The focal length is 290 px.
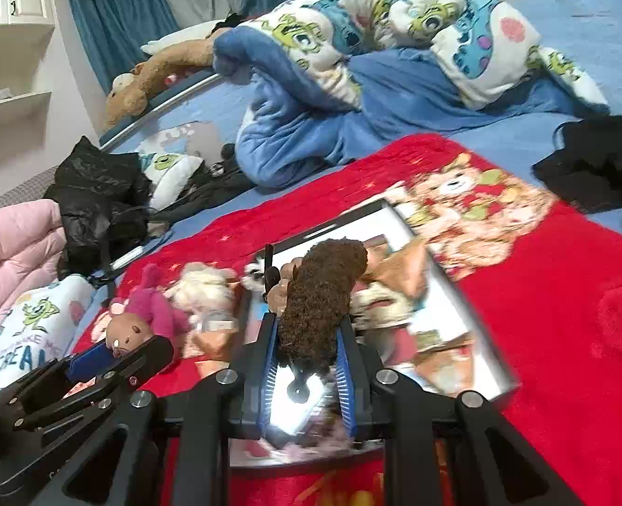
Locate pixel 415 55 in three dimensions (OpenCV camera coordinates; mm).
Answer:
(334, -622, 701)

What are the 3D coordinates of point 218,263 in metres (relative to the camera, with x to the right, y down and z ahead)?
(-0.181, 0.020, 0.539)

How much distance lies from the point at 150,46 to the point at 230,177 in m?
1.27

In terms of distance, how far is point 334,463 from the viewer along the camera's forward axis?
15.5cm

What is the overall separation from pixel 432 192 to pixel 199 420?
1.489 ft

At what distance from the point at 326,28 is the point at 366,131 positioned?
0.37m

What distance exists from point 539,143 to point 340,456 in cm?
65.7

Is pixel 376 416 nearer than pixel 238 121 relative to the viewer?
Yes

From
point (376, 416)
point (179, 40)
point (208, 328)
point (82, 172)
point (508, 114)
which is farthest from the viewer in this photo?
point (179, 40)

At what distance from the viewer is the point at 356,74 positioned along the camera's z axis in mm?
747

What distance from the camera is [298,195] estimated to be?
647 millimetres

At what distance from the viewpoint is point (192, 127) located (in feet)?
3.80

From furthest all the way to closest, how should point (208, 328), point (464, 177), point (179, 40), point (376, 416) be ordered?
point (179, 40)
point (464, 177)
point (208, 328)
point (376, 416)

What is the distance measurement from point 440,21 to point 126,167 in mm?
1355

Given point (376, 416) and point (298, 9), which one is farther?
point (298, 9)

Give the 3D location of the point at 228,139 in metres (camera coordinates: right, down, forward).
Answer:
(-0.378, -0.519, 1.200)

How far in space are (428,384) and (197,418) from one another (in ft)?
0.54

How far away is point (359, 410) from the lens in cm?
6.8

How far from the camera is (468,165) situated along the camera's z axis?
447 millimetres

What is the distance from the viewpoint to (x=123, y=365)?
0.374ft

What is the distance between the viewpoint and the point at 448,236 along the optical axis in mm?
325

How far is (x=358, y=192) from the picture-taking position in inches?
21.66

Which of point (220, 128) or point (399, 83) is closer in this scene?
point (399, 83)
